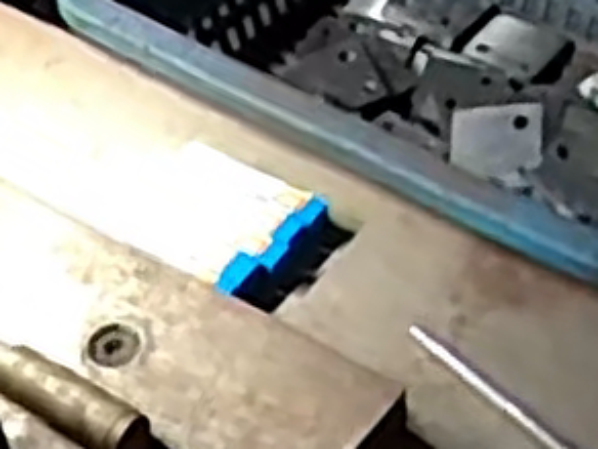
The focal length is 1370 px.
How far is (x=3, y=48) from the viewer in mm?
635

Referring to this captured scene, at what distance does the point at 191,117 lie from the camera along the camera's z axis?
0.601 metres

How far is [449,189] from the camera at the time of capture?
0.527m

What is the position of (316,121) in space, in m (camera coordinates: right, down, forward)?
(0.007, -0.041, 0.551)

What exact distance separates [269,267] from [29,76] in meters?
0.173

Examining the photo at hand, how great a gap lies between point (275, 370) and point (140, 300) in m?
0.059

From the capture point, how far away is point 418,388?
48.9cm

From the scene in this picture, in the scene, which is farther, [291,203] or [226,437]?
[291,203]

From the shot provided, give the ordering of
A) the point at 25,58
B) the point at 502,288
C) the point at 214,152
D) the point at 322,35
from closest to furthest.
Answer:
the point at 502,288 < the point at 214,152 < the point at 25,58 < the point at 322,35

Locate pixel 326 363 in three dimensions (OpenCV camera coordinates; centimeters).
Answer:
(1.0, 4.8, 47.0)

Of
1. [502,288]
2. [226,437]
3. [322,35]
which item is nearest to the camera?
[226,437]

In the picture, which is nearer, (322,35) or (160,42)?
(160,42)

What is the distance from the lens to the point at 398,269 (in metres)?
0.528

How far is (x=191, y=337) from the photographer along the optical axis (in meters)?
0.481

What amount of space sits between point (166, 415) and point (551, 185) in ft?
0.843

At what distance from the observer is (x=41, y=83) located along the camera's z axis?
2.043 ft

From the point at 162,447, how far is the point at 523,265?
158mm

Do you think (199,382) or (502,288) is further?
(502,288)

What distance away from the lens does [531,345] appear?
49.9 centimetres

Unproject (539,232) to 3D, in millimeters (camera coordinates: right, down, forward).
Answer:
(90, 3, 509)

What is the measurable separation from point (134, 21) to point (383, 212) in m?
0.146

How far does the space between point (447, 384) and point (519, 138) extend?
204mm

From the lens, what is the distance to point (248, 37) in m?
0.747
